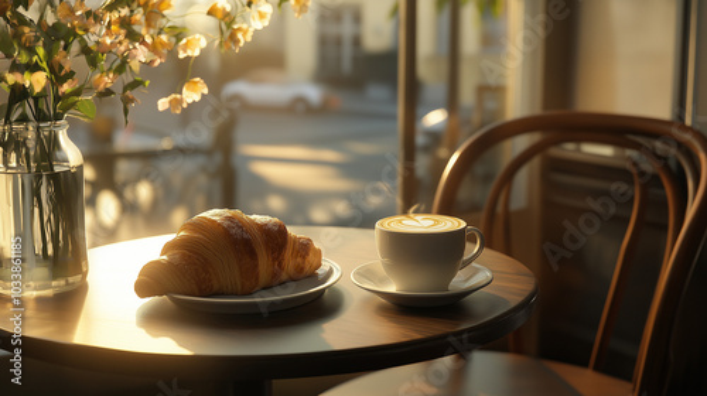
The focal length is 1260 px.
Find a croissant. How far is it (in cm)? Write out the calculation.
Position in the image: (228, 256)
Endpoints: (140, 270), (316, 246)
Span in the image = √((316 − 140)² + (270 − 246)²) = 178 px
True span ≈ 16.6 cm
Depth = focal length × true span / span in the image = 1260 × 16.6 / 178 = 117.5 cm
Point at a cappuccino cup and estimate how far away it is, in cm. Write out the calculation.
Position in the image: (424, 251)
Endpoints: (378, 252), (482, 248)
Span in the image = √((482 − 378)² + (252 − 248)²) = 104 px
True span ≈ 10.0 cm
Depth = focal length × true span / span in the image = 1260 × 10.0 / 104 = 121.2 cm
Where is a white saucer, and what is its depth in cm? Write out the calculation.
Position in the image: (266, 294)
Endpoints: (170, 300), (340, 277)
Span in the image = √((340 − 170)² + (300 − 277)²) = 172 px
True span ≈ 16.0 cm
Depth = focal length × true span / span in the image = 1260 × 16.0 / 172 = 117.2 cm
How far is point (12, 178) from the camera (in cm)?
120.1
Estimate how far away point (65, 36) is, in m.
1.165
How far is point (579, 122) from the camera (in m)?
1.664
